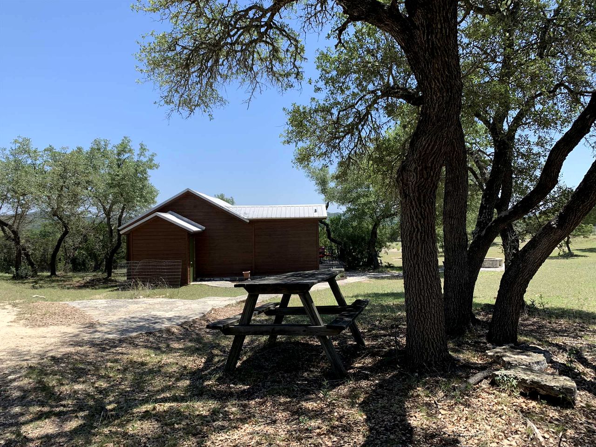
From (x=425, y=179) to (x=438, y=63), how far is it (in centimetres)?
119

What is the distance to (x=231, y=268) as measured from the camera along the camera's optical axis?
2067cm

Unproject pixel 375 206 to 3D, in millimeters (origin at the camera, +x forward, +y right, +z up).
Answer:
(25750, 5359, 1200)

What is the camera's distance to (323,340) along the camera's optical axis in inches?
169

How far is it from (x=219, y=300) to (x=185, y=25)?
8129 mm

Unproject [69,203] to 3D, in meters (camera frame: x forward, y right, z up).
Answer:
(20.78, -12.67, 1.10)

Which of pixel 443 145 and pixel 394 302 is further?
pixel 394 302

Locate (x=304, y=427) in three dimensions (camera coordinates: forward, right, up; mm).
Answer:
(3082, 56, -1675)

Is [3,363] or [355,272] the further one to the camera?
[355,272]

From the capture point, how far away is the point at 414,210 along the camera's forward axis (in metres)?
3.97

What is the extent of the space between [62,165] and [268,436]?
73.0 feet

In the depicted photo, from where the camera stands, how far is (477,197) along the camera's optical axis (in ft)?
46.7

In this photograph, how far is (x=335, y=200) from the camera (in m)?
29.8

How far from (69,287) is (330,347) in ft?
60.9

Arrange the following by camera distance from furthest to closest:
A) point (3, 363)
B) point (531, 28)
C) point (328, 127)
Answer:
point (328, 127) > point (531, 28) > point (3, 363)

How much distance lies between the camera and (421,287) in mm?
4004

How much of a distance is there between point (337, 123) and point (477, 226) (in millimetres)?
3629

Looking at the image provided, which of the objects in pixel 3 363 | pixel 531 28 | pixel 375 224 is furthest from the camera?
pixel 375 224

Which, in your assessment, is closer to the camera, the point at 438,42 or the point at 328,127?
the point at 438,42

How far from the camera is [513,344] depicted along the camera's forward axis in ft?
15.8

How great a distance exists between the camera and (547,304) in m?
9.99

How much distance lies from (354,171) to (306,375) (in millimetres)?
6279

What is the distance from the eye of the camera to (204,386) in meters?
4.26
